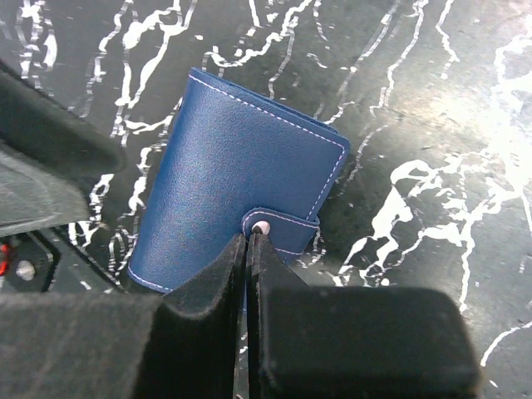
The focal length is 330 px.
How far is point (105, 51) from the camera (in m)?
0.25
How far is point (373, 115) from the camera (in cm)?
18.6
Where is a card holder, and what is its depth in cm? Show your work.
Location: (246, 161)
Opposite edges: (159, 172), (312, 235)
Apparent size = sqrt((312 - 159)^2 + (235 - 172)^2) = 165 px
Real size: about 7.6 cm
Distance from the camera = focal length * real size / apparent size = 330 * 7.6 / 165 = 15.2 cm
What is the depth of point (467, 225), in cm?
17.7
